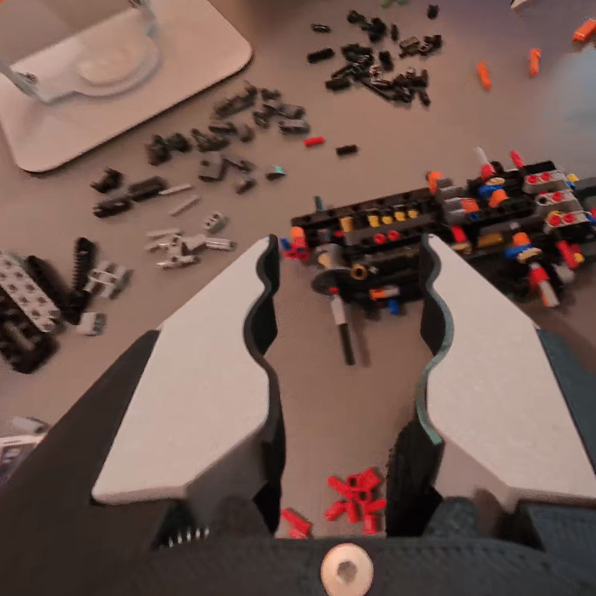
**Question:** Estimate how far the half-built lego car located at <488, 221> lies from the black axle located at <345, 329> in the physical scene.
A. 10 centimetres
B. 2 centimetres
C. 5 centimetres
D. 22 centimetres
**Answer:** A

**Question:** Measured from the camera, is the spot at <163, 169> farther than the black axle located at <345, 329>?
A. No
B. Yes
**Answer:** B

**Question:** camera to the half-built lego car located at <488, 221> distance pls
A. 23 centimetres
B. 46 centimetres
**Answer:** A

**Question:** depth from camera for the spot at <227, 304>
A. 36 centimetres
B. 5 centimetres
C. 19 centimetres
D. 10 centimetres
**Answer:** D

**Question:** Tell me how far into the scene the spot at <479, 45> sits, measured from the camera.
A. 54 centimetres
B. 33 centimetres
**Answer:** B

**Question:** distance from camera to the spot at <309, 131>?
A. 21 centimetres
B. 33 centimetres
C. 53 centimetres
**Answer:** B

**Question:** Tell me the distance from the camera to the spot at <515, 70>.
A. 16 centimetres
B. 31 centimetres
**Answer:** B

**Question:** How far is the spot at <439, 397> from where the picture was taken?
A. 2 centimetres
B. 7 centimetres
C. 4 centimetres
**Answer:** B

